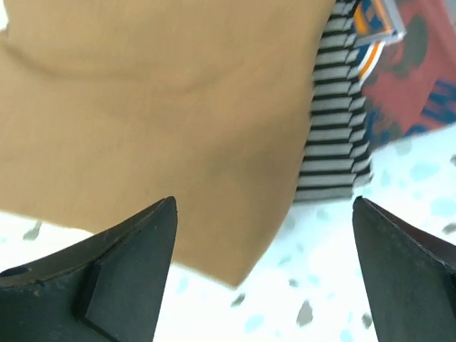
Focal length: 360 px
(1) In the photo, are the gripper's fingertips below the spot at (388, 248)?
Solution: no
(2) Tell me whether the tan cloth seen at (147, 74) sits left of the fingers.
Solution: yes
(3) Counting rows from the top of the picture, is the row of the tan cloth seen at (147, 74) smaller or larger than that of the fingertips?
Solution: smaller
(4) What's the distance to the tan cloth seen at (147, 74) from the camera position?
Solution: about 19.5 cm
